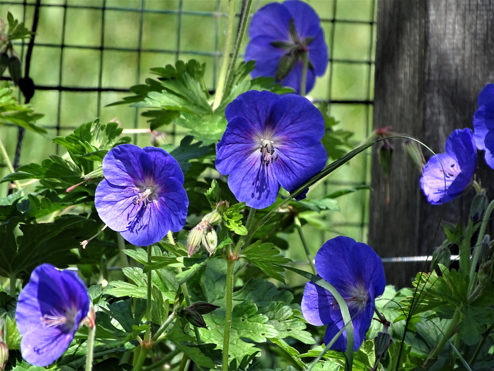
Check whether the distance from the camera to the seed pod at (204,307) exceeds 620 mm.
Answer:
nope
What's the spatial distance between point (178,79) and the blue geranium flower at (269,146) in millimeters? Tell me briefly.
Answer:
roughly 112 mm
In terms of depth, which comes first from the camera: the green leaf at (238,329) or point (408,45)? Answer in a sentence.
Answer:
The green leaf at (238,329) sits closer.
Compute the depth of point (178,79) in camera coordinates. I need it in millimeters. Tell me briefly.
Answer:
426 mm.
